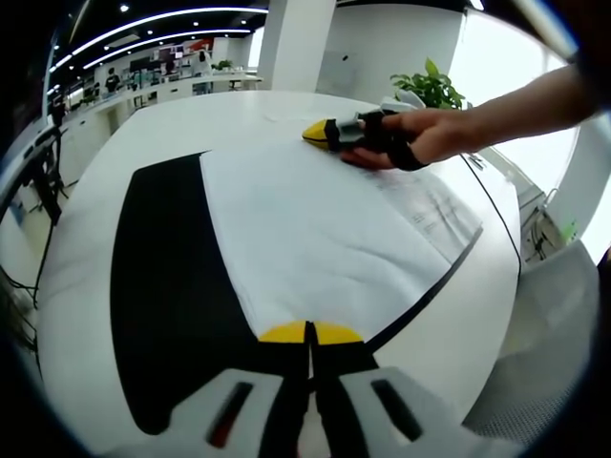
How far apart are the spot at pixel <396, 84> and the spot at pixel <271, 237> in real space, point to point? Somewhere around 100.5 cm.
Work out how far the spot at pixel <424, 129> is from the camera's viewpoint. I'd say 19.5 cm.
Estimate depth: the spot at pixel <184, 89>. Somewhere near 140.0 cm.
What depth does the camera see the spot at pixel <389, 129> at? Depth: 23.1 cm.
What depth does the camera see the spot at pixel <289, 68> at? Depth: 208.6 cm.
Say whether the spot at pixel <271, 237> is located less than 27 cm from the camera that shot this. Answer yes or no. yes
